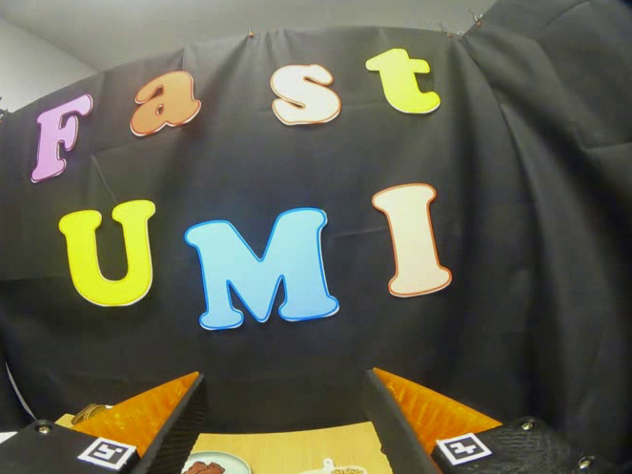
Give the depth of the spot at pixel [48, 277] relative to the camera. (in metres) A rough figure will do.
0.64
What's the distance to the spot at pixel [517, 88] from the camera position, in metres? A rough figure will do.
0.74
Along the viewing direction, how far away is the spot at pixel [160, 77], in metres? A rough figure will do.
0.76
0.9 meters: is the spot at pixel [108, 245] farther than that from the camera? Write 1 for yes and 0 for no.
0
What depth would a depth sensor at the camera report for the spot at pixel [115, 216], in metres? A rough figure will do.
0.71
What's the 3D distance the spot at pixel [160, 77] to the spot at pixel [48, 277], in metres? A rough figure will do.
0.78
